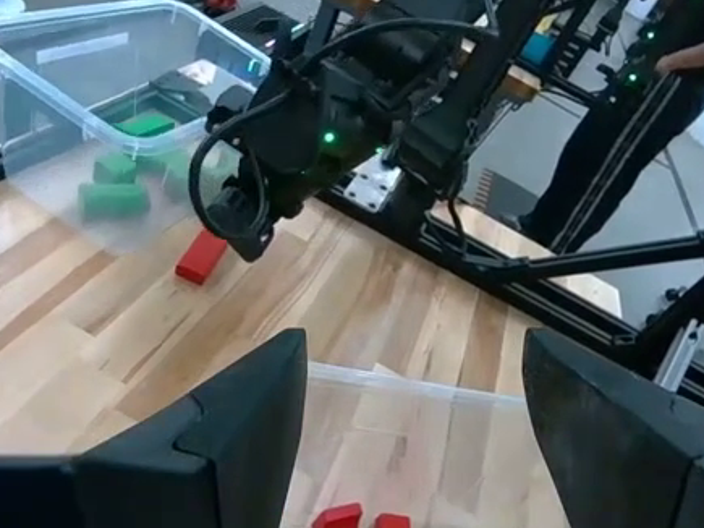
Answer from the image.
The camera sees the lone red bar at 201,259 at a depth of 20.7 inches.
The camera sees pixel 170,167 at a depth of 17.2 inches.
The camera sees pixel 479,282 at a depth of 26.9 inches.
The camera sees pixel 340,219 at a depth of 26.9 inches.
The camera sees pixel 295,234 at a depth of 24.7 inches.
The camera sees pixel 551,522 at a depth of 18.5 inches.
